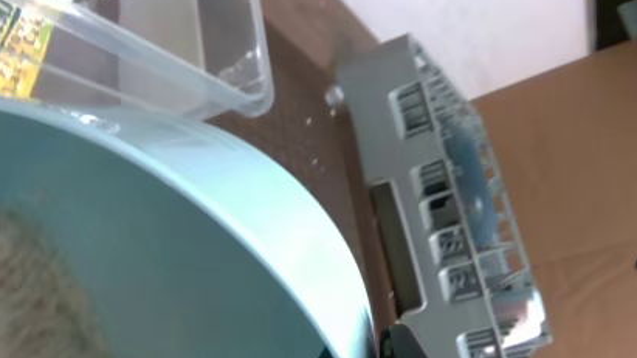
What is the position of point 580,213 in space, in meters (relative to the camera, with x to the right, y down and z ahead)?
(0.556, 0.073, 1.015)

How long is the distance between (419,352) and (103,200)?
0.273 ft

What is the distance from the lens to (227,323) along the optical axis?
0.128 m

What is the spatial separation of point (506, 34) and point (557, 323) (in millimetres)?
601

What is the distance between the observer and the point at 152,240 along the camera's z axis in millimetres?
127

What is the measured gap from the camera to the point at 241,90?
0.217 meters

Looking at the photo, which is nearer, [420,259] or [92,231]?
[92,231]

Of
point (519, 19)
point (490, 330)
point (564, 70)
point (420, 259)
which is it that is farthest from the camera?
point (564, 70)

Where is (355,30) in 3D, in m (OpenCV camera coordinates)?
(0.058, -0.227, 0.763)

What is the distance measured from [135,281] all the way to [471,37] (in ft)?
2.942

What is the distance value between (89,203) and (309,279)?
0.072 metres

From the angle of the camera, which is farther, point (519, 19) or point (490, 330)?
point (519, 19)

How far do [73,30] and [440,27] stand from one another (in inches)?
31.18

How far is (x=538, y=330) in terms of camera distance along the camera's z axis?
736 mm

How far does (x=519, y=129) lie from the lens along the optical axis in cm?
110.5

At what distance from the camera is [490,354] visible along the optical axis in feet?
1.675

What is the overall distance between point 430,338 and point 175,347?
0.448 m

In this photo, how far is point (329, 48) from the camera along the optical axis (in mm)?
629

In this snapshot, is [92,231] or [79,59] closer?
[92,231]

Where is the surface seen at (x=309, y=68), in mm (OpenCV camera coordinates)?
(-8, -116, 535)

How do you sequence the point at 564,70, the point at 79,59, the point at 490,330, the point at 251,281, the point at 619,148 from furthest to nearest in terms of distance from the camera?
the point at 564,70
the point at 619,148
the point at 490,330
the point at 79,59
the point at 251,281

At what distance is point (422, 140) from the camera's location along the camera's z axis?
22.31 inches

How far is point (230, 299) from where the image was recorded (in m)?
0.125
